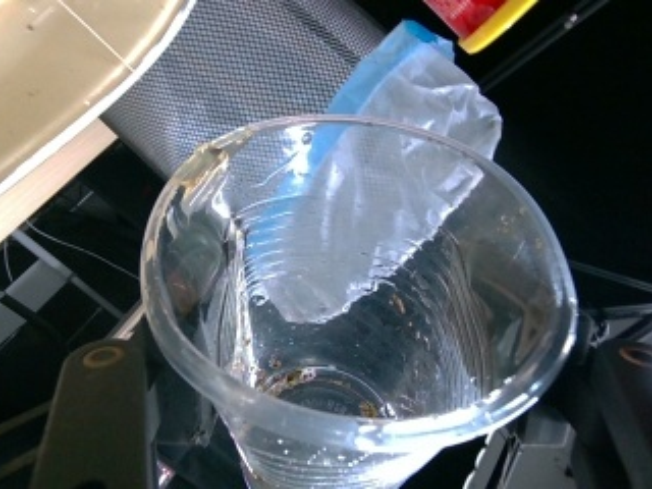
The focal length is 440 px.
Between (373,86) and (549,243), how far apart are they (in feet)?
0.601

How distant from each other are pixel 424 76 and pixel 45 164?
34.2cm

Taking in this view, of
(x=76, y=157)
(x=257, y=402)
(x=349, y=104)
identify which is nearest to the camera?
(x=257, y=402)

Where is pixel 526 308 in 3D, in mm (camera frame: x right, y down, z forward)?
(40, 13, 90)

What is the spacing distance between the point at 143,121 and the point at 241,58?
8.2cm

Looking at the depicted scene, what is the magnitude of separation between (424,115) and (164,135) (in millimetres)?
172

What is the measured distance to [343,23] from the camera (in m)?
0.276

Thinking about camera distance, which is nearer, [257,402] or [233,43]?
[257,402]

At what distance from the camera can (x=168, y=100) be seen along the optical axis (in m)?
0.282

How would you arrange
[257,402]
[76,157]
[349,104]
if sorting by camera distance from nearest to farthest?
[257,402] → [349,104] → [76,157]

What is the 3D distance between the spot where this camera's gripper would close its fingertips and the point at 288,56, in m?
0.201

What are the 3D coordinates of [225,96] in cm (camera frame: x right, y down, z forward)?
(-6.4, -9.3, 27.5)

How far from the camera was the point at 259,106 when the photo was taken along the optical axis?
10.82 inches

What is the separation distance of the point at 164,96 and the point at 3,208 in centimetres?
21.8

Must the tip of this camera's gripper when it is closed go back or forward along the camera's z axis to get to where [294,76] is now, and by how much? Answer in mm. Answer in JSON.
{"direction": "forward", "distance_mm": 158}

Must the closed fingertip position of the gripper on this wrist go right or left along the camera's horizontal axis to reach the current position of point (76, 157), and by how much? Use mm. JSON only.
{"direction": "left", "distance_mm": 258}

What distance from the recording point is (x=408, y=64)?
0.826ft

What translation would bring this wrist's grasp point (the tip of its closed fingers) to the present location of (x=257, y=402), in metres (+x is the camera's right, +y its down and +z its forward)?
(-0.012, 0.014, -0.051)

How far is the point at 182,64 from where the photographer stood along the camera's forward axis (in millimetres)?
270

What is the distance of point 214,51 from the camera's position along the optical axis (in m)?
0.267

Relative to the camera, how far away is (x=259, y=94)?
0.273 metres

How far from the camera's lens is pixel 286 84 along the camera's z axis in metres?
0.271

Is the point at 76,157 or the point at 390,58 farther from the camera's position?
the point at 76,157

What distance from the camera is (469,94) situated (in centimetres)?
26.7

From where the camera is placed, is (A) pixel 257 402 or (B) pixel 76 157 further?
(B) pixel 76 157

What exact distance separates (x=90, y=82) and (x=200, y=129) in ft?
0.559

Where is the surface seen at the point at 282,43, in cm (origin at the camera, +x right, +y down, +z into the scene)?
(-2.7, -12.3, 26.8)
